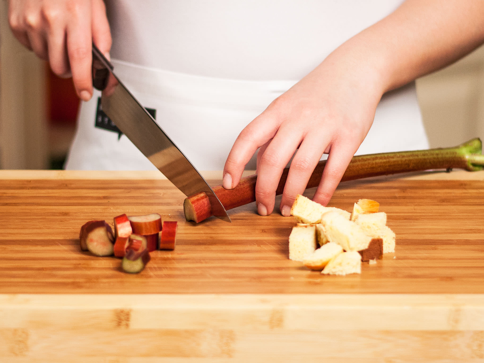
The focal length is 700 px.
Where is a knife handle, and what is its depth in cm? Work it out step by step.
Position in the image: (100, 69)
Edges: (93, 42), (102, 90)
Apparent span = √((102 - 93)² + (90 - 42)²) = 49 px
Real span ≈ 4.4 cm
Depth = focal length × real span / apparent span = 700 × 4.4 / 49 = 62.9 cm
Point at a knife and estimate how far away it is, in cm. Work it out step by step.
Position in the image: (147, 133)
Edges: (92, 44), (224, 220)
Apparent span = √((224 - 92)² + (220 - 44)²) = 220 px
Real span ≈ 19.2 cm
Depth = focal length × real span / apparent span = 700 × 19.2 / 220 = 61.1 cm
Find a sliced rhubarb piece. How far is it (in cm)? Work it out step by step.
Position in the image: (99, 238)
Edges: (95, 221), (104, 255)
Apparent span = √((104 - 95)² + (255 - 221)²) = 35 px
Real span ≈ 2.6 cm
Depth = focal length × real span / apparent span = 700 × 2.6 / 35 = 52.0 cm
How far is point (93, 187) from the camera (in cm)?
67.6
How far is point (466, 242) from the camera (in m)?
0.554
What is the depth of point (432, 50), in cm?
70.1
